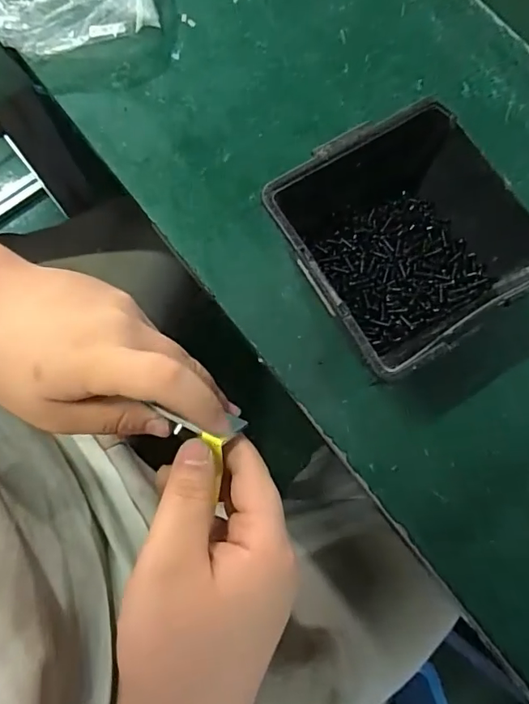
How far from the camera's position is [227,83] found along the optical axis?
33.5 cm

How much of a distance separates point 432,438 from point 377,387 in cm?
4.3

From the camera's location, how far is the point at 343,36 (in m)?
0.347

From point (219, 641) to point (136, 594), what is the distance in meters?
0.037

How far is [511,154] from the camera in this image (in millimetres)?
338

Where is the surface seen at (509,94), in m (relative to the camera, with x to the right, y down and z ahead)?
(0.165, -0.175, 0.339)

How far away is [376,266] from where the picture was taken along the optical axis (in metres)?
0.305

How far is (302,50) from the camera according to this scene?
0.342 meters

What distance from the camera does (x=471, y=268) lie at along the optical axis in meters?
0.307

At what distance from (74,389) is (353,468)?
0.160 metres

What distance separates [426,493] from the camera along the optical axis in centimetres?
29.4

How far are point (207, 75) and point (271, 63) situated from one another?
46mm

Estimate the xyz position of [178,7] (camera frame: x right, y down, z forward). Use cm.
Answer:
(-6.1, -24.5, 34.3)

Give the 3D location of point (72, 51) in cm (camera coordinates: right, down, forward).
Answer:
(-13.2, -20.7, 32.9)

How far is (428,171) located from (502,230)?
55 millimetres

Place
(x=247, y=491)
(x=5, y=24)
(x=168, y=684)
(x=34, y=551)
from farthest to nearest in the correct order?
1. (x=5, y=24)
2. (x=34, y=551)
3. (x=247, y=491)
4. (x=168, y=684)

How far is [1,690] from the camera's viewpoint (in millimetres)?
212

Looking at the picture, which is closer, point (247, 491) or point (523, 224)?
point (247, 491)

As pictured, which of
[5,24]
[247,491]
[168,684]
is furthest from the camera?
[5,24]

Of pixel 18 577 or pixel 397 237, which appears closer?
pixel 18 577

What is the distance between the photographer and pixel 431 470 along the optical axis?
29.7 cm

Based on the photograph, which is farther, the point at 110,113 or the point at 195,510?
the point at 110,113

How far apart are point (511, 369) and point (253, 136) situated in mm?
219
